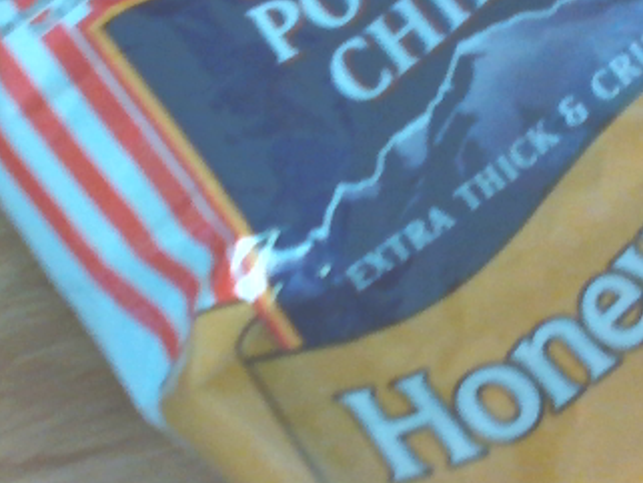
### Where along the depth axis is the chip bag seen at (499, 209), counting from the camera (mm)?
about 179mm

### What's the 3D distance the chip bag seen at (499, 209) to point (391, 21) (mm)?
about 34mm

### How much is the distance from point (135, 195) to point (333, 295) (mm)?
about 34mm

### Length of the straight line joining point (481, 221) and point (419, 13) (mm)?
about 35mm

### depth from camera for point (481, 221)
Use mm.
about 178mm

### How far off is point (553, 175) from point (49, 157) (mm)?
about 76mm

